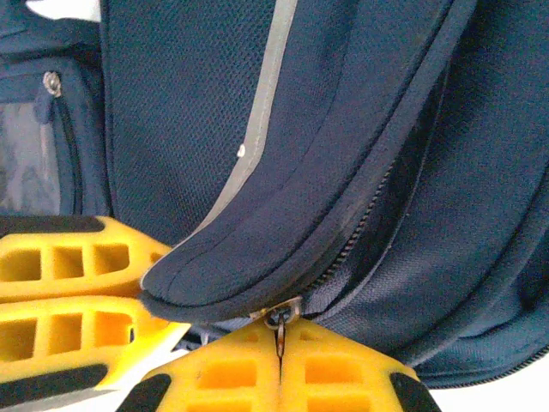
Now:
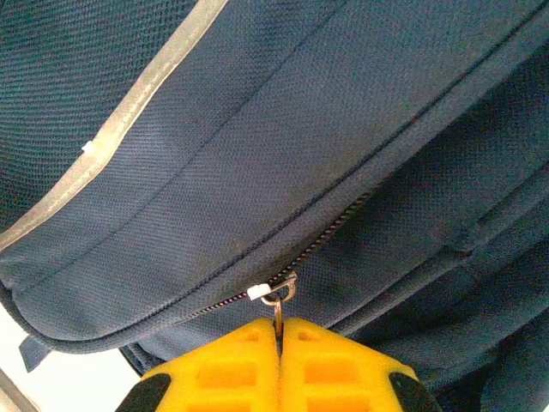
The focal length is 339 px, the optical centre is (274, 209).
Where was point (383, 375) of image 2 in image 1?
on the gripper
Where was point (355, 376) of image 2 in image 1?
on the gripper
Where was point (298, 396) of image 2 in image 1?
on the gripper
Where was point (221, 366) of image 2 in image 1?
on the gripper
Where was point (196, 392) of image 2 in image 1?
on the gripper
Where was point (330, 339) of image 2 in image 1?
on the gripper
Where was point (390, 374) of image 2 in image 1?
on the gripper
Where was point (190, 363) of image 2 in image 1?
on the gripper
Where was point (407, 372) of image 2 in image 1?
on the gripper
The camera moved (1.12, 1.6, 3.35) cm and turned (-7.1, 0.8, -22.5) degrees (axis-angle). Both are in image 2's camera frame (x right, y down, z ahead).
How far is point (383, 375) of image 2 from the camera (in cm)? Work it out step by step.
Same point in image 1: it moves with the camera, so can't triangulate
Depth ~ 6.3 cm
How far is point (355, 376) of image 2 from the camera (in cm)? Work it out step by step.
Same point in image 1: it moves with the camera, so can't triangulate
Depth ~ 6.5 cm
